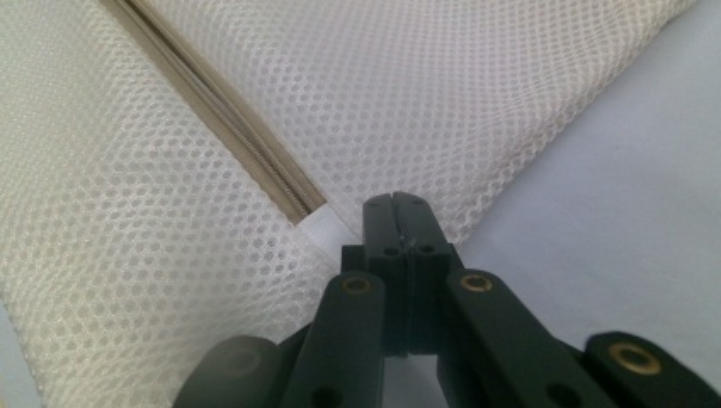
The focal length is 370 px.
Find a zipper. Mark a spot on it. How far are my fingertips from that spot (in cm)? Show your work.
Where the fingertips would meet: at (389, 225), depth ≈ 11.2 cm
Zipper: at (228, 119), depth ≈ 12.0 cm
Ahead = object depth − fingertip depth = 12.0 − 11.2 = 0.8 cm
Right of the fingertips ≈ -5.2 cm
Down from the fingertips ≈ -3.4 cm
Distance = √(ahead² + right² + down²) = √(0.8² + (-5.2)² + (-3.4)²) = 6.3 cm
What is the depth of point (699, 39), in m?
0.153
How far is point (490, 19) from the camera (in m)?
0.169
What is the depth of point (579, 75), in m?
0.116
